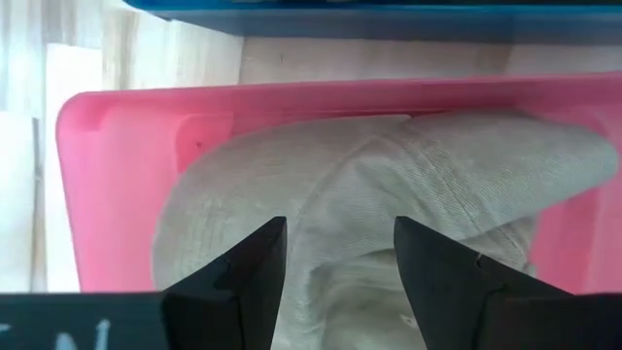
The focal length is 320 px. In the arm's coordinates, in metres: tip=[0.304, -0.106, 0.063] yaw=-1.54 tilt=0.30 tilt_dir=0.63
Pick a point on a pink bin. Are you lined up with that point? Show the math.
Pink bin: pixel (108, 175)
Going straight down, the gripper lands at: (348, 214)
Gap right in the image ≈ -0.119 m
Gap up in the image ≈ 0.016 m
Image right, in the arm's axes = (cos(yaw), sin(yaw)) = (cos(-1.54), sin(-1.54)) = (0.031, -1.000)
Image up, in the arm's axes = (-sin(yaw), cos(yaw)) = (1.000, 0.031)
Move = gap right × image right + gap up × image up = -0.119 × (0.031, -1.000) + 0.016 × (1.000, 0.031) = (0.012, 0.119) m
Target = tip + move = (0.304, -0.106) + (0.012, 0.119) = (0.316, 0.013) m
Distance to move = √(0.012² + 0.119²) = 0.120 m
Lined up (within 0.02 m)? 0.120 ≥ 0.02, so no
